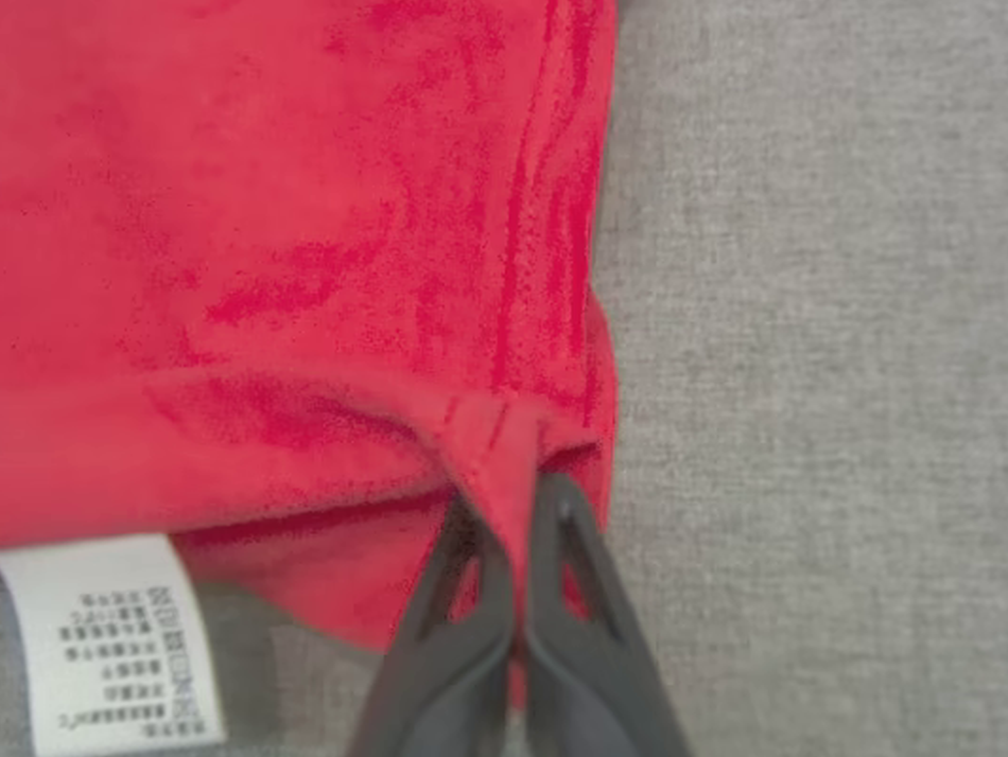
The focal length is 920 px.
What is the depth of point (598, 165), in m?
0.17
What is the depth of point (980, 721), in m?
0.13
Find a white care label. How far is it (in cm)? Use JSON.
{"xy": [120, 663], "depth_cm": 11.7}
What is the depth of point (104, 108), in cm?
18.9
